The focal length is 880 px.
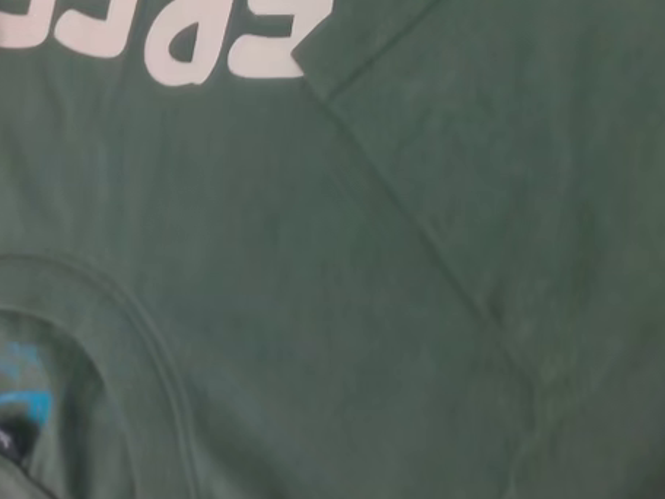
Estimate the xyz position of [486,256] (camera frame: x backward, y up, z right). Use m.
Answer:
(-0.224, -0.002, 0.039)

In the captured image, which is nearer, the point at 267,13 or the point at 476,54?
the point at 476,54

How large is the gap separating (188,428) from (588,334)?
0.393 ft

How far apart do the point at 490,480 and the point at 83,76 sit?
0.189m

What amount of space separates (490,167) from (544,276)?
0.104 feet

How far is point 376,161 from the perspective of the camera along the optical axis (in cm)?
24.3

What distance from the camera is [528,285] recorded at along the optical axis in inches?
8.58

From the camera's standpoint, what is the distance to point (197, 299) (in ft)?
0.876

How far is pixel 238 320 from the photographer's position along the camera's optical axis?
0.849ft

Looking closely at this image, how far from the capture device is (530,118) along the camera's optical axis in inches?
8.78

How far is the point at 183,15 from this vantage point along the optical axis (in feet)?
0.933

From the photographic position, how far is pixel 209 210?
26.9 cm

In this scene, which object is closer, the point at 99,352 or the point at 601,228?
the point at 601,228

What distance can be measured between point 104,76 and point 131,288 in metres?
0.074

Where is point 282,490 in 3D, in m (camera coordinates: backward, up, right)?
(-0.244, -0.066, -0.014)

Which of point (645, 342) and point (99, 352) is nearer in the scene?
point (645, 342)

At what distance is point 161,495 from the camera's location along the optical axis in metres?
0.264

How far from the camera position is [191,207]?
27.3 cm

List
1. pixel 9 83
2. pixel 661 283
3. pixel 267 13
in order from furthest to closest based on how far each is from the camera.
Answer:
1. pixel 9 83
2. pixel 267 13
3. pixel 661 283

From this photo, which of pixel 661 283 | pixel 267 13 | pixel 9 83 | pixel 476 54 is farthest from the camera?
pixel 9 83

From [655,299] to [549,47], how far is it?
0.223 feet

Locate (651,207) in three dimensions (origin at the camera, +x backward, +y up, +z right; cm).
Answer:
(-20.5, 1.0, 7.3)

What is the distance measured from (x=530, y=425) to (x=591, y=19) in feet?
0.328
